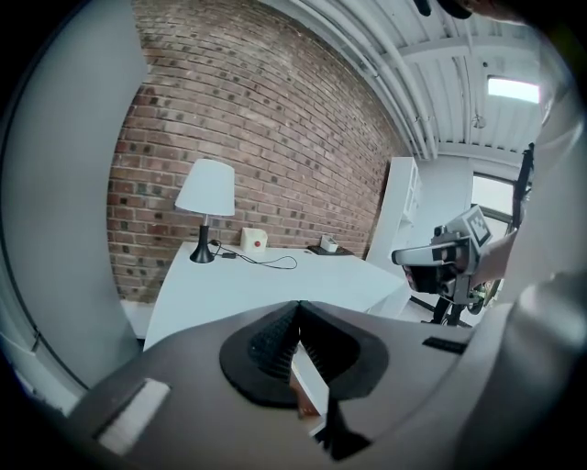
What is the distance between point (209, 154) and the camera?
1.771 feet

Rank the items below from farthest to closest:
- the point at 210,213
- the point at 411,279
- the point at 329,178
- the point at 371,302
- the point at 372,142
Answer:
the point at 372,142 > the point at 329,178 > the point at 371,302 > the point at 210,213 > the point at 411,279

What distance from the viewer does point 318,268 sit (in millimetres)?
706

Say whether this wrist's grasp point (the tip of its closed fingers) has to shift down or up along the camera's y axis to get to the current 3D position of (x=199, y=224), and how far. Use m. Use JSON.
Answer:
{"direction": "up", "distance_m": 0.095}

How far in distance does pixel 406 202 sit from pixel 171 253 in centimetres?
201.0

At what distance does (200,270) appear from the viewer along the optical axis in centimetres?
41.5

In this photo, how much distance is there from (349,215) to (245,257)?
39.64 inches

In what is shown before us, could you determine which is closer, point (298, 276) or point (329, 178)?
point (298, 276)

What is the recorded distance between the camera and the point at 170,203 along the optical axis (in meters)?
0.50

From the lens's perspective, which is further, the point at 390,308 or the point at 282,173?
the point at 390,308

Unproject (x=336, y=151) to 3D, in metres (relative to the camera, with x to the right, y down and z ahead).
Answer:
(0.310, -0.623, 0.938)

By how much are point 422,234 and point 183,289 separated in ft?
9.04

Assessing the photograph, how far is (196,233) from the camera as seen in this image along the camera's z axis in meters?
0.61

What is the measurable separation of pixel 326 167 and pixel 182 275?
102.4 centimetres

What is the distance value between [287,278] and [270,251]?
0.28 m

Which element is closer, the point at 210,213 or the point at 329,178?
the point at 210,213

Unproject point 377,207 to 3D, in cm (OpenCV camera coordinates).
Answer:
(99.1, -31.2, 151.0)

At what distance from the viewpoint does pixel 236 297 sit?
13.68 inches

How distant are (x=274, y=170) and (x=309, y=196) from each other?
0.996 feet

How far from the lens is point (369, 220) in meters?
1.47

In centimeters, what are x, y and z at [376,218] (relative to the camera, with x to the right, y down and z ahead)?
(100.7, -18.4, 156.6)

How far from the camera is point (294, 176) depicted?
0.82m

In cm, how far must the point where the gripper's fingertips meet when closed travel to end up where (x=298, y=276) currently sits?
47.4

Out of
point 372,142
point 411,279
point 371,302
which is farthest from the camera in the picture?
point 372,142

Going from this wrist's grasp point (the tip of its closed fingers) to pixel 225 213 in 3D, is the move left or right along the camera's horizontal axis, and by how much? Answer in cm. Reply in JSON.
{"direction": "left", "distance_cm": 24.4}

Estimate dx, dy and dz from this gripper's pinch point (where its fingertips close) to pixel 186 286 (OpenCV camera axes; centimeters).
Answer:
(-31.6, 10.0, 20.7)

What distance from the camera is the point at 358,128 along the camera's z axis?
1001mm
